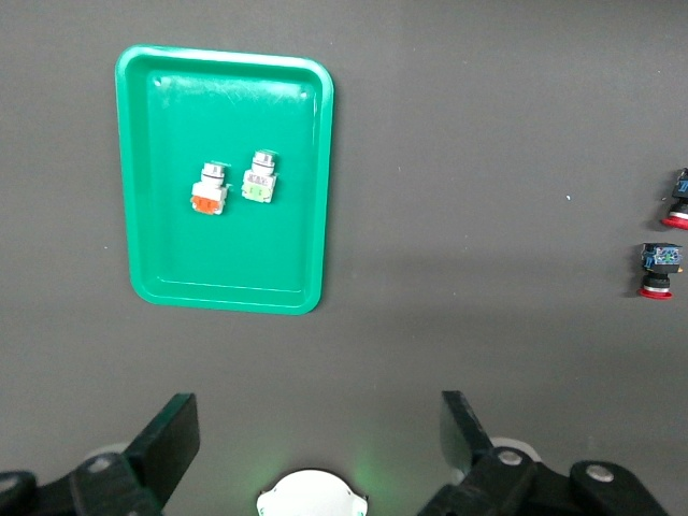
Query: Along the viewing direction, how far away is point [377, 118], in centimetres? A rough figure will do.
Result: about 54 cm
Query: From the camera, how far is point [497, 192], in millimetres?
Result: about 563 mm
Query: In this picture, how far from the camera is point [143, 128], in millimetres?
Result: about 534 mm
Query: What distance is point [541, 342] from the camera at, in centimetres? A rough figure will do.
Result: about 63 cm
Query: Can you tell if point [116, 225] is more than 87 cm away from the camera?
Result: no
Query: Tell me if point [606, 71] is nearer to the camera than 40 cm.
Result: no
